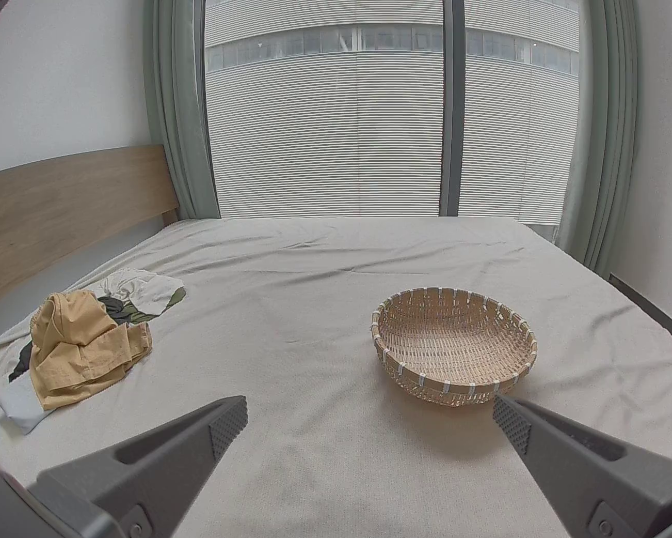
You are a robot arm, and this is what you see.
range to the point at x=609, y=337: 388 millimeters
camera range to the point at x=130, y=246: 1231 millimeters
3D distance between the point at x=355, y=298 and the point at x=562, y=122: 1519 millimeters
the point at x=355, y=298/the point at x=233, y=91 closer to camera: The point at x=355, y=298
